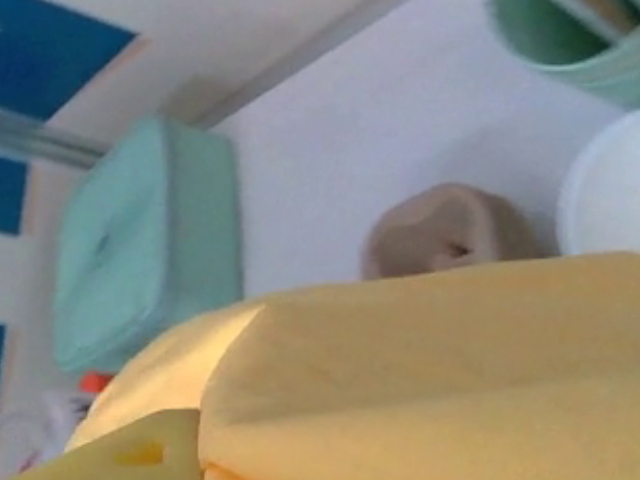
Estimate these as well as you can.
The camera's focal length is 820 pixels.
The segment joining the surface at <30, 120> and the surface at <565, 78> has a length of 771 mm.
Comparing how far the surface at <142, 420> and the surface at <455, 55> are from the camera, the farther is the surface at <455, 55>.
The surface at <322, 268> is at a depth of 710 mm.
The surface at <142, 420> lies at a distance from the surface at <455, 55> of about 583 mm.
The surface at <497, 218> is at a depth of 482 mm.
The depth of the surface at <565, 78> is 369 mm.
